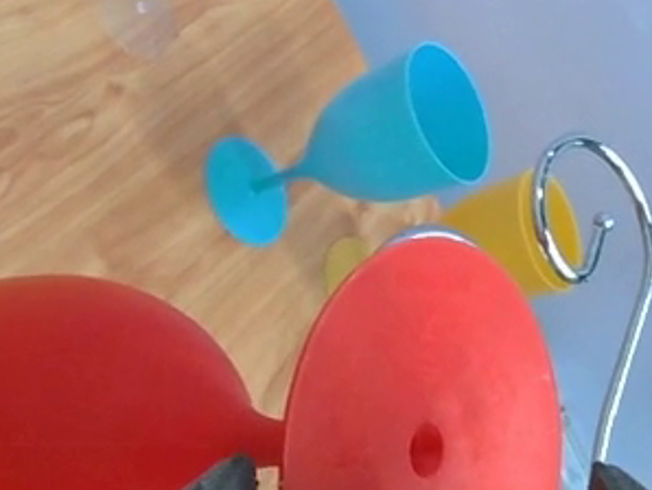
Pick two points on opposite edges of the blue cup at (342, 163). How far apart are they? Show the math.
Physical span ≈ 18.4 cm
Opposite edges: (223, 222), (479, 98)
Span in the image = √((479 − 223)² + (222 − 98)²) = 284 px
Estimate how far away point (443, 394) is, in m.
0.166
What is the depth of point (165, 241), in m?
0.568
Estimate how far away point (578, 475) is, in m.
0.962
